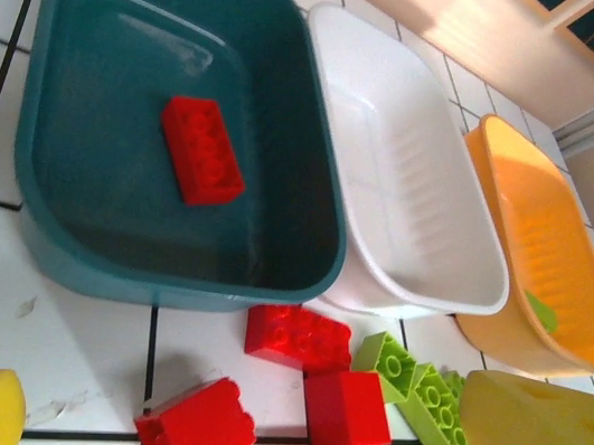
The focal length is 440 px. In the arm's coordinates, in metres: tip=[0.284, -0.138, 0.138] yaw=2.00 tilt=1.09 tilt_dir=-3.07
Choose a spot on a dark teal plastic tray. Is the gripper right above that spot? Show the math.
Dark teal plastic tray: pixel (138, 32)
Where the gripper would land: (71, 435)
Offset right in the image ≈ -0.002 m
Offset up in the image ≈ 0.252 m
Image right, in the arm's axes = (cos(yaw), sin(yaw)) = (cos(2.00), sin(2.00)) = (-0.416, 0.909)
Image up, in the arm's axes = (-sin(yaw), cos(yaw)) = (-0.909, -0.416)
Move = offset right * image right + offset up * image up = -0.002 * (-0.416, 0.909) + 0.252 * (-0.909, -0.416) = (-0.228, -0.107) m
New position = tip + move = (0.284, -0.138) + (-0.228, -0.107) = (0.056, -0.245) m
Length of the move = sqrt((-0.228)^2 + (-0.107)^2) = 0.252 m
Lined up (within 0.02 m)? 0.252 >= 0.02, so no
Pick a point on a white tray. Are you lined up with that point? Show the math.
White tray: pixel (423, 255)
Where the gripper would land: (71, 435)
Offset right in the image ≈ 0.260 m
Offset up in the image ≈ 0.148 m
Image right, in the arm's axes = (cos(yaw), sin(yaw)) = (cos(2.00), sin(2.00)) = (-0.416, 0.909)
Image up, in the arm's axes = (-sin(yaw), cos(yaw)) = (-0.909, -0.416)
Move = offset right * image right + offset up * image up = 0.260 * (-0.416, 0.909) + 0.148 * (-0.909, -0.416) = (-0.243, 0.175) m
New position = tip + move = (0.284, -0.138) + (-0.243, 0.175) = (0.041, 0.037) m
Length of the move = sqrt((-0.243)^2 + 0.175^2) = 0.299 m
Lined up (within 0.02 m)? 0.299 >= 0.02, so no
